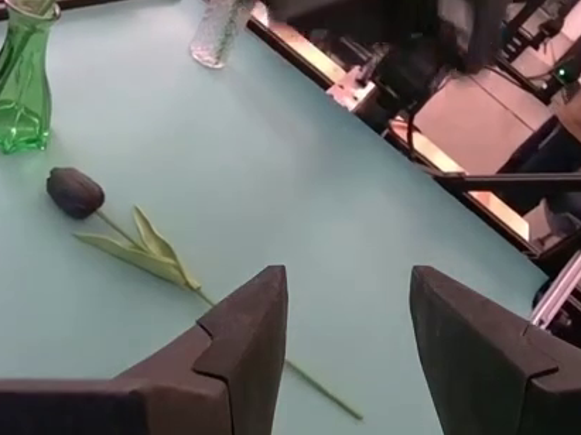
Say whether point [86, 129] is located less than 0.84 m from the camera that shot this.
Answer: yes
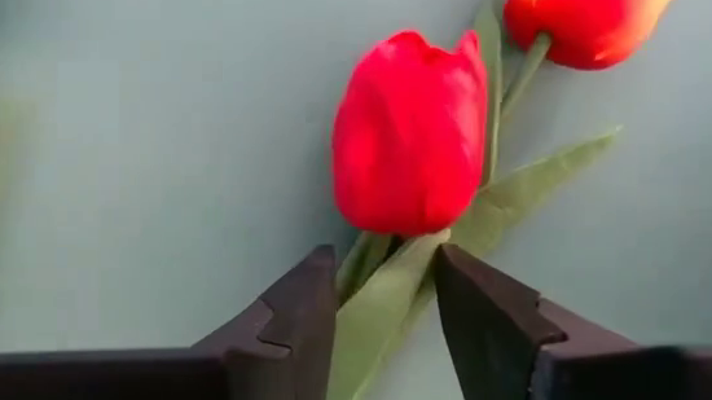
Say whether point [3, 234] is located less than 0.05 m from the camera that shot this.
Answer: no
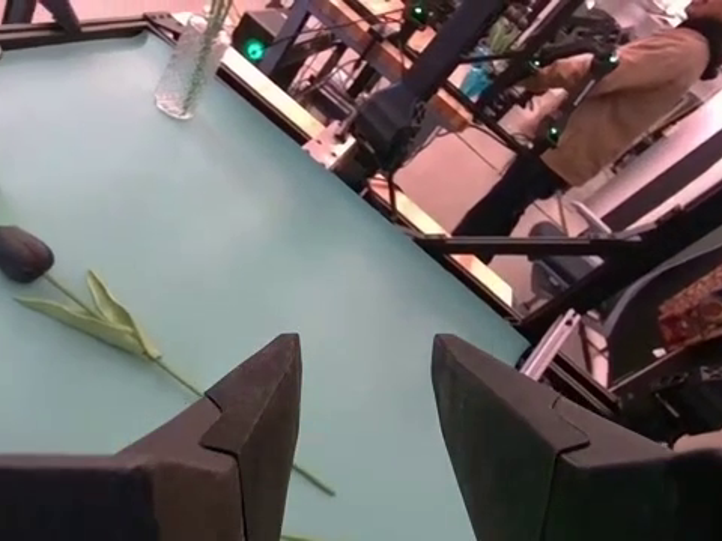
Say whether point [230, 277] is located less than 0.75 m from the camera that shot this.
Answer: yes
